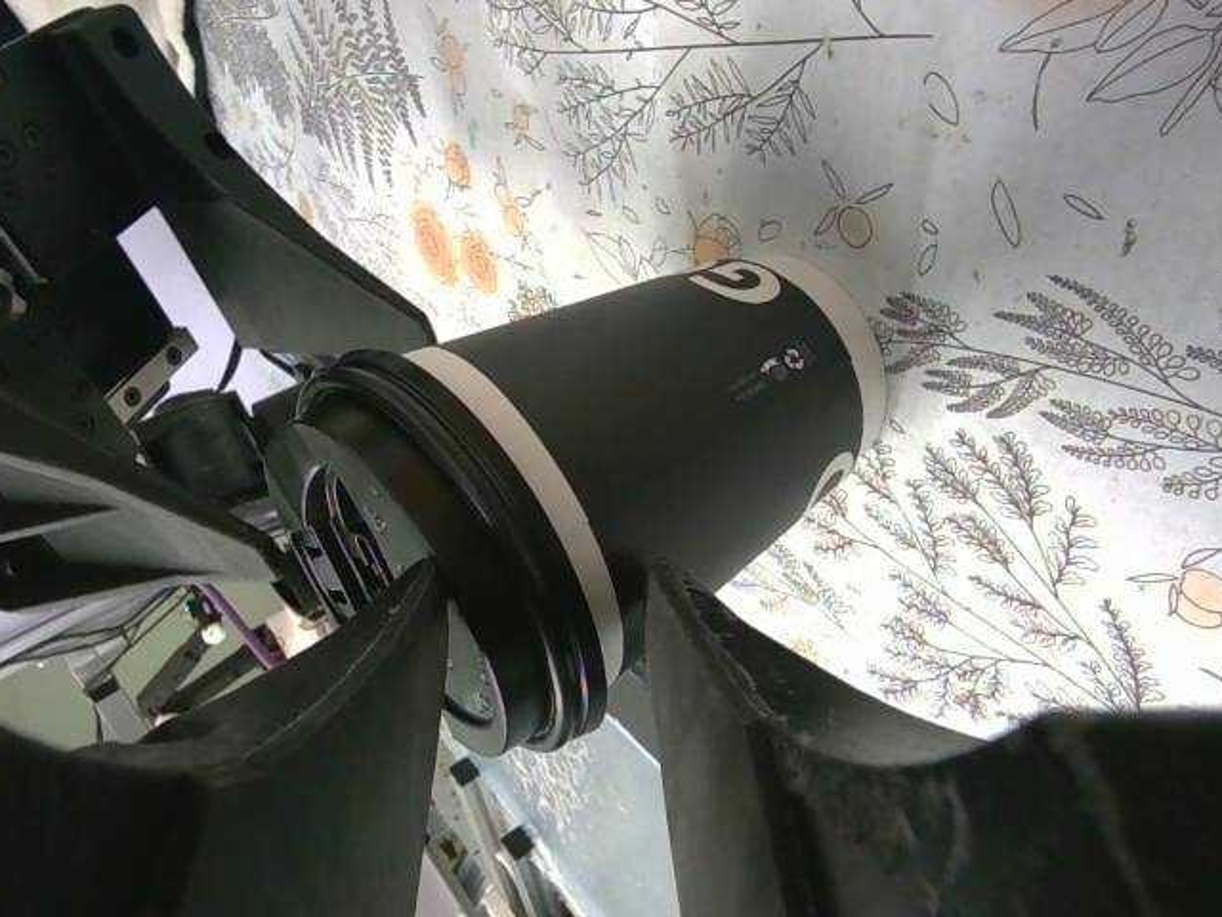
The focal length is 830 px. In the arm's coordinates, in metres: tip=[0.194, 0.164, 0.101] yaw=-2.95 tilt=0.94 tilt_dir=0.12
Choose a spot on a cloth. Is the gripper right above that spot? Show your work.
Cloth: pixel (1053, 170)
Going straight down, the gripper lands at: (792, 424)
Offset right in the image ≈ 0.014 m
Offset up in the image ≈ 0.052 m
Image right, in the arm's axes = (cos(yaw), sin(yaw)) = (cos(-2.95), sin(-2.95)) = (-0.982, -0.190)
Image up, in the arm's axes = (-sin(yaw), cos(yaw)) = (0.190, -0.982)
Move = offset right × image right + offset up × image up = 0.014 × (-0.982, -0.190) + 0.052 × (0.190, -0.982) = (-0.004, -0.054) m
Goal = tip + move = (0.194, 0.164) + (-0.004, -0.054) = (0.190, 0.110) m
Distance to move = √((-0.004)² + (-0.054)²) = 0.054 m
Lined up (within 0.02 m)? 0.054 ≥ 0.02, so no
